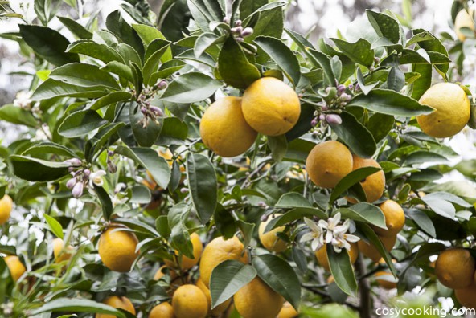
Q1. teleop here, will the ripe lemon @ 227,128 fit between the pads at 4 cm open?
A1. no

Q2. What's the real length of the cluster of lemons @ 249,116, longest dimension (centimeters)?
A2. about 11.4 cm

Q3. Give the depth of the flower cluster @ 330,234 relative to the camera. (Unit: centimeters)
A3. about 95.7 cm

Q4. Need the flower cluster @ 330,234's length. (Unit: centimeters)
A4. about 6.8 cm

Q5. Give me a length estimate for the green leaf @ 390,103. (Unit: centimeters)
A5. about 9.1 cm

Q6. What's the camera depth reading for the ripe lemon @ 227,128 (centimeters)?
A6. about 87.9 cm

